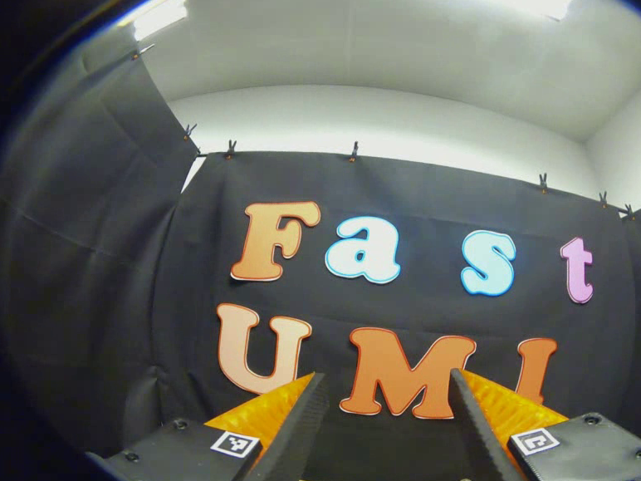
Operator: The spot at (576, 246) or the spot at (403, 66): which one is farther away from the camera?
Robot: The spot at (403, 66).
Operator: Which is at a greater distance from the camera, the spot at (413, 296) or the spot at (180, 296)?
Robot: The spot at (180, 296).
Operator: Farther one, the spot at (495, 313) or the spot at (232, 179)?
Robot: The spot at (232, 179).
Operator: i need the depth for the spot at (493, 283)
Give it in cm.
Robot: 54.2 cm.
